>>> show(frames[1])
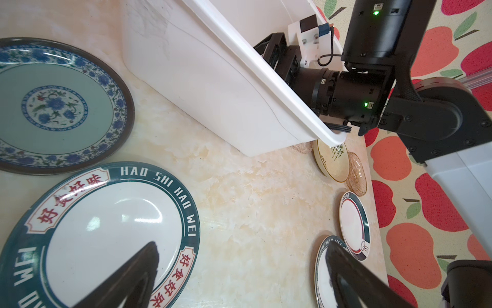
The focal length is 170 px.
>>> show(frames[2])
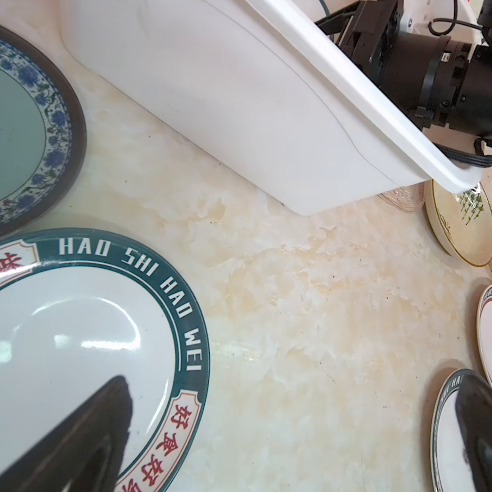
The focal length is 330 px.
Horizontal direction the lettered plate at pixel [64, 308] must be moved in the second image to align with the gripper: right.
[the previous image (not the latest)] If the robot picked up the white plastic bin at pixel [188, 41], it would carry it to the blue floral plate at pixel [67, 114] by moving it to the left in the frame.
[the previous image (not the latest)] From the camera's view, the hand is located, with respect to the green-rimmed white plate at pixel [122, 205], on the right.
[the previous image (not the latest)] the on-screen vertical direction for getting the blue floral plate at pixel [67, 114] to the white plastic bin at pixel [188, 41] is up
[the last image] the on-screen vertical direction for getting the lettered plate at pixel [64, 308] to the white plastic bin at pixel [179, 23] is up
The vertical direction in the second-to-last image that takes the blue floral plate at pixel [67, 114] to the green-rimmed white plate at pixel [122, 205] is down.
